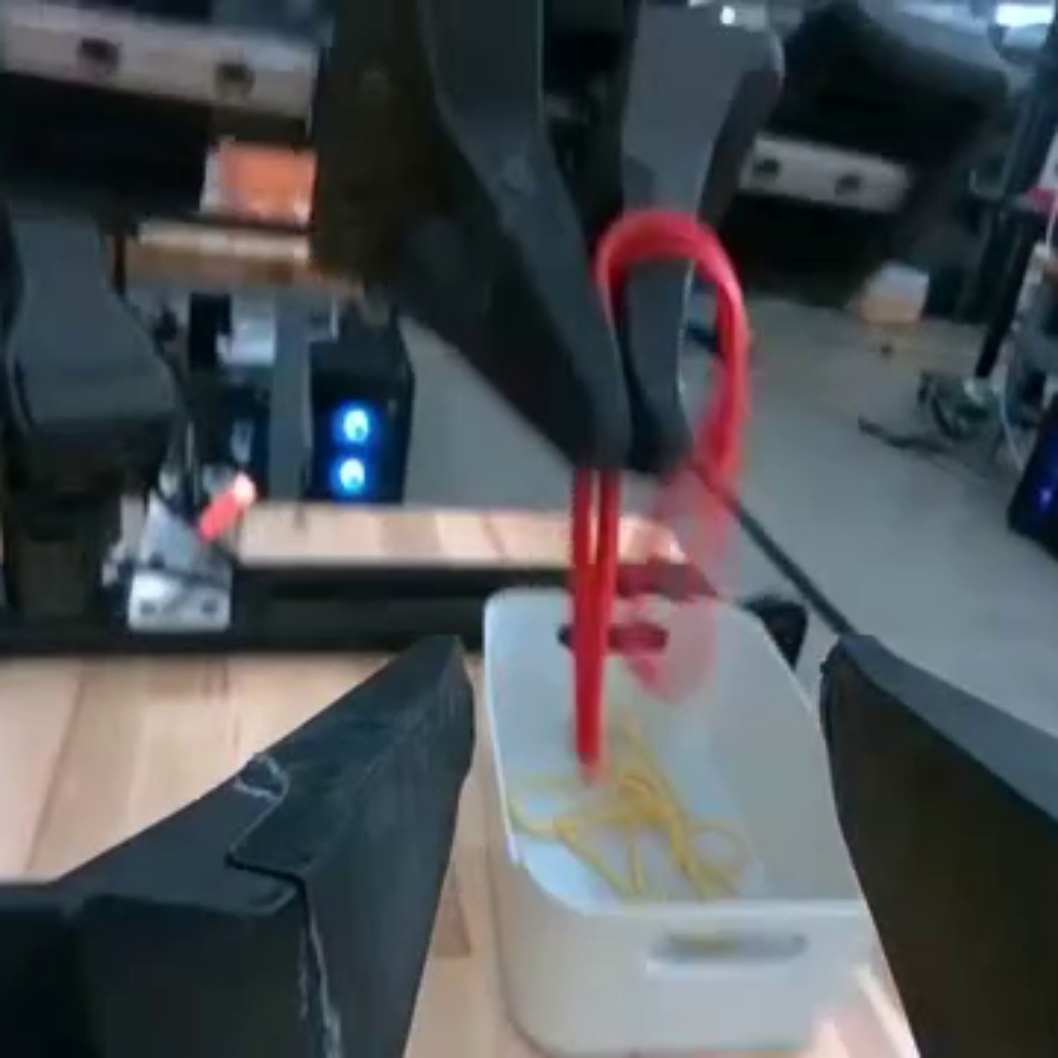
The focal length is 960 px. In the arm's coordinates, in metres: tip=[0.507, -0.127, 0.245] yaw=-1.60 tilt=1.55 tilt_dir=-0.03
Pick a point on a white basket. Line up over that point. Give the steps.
White basket: pixel (662, 880)
Going straight down, the gripper lands: below the image
Offset right in the image ≈ 0.074 m
Offset up in the image ≈ 0.235 m
Image right, in the arm's axes = (cos(yaw), sin(yaw)) = (cos(-1.60), sin(-1.60)) = (-0.029, -1.000)
Image up, in the arm's axes = (-sin(yaw), cos(yaw)) = (1.000, -0.029)
Move = offset right × image right + offset up × image up = 0.074 × (-0.029, -1.000) + 0.235 × (1.000, -0.029) = (0.233, -0.081) m
Goal = tip + move = (0.507, -0.127) + (0.233, -0.081) = (0.740, -0.208) m
Distance to move = √(0.233² + (-0.081)²) = 0.247 m
Lined up to begin with (within 0.02 m)? 0.247 ≥ 0.02, so no
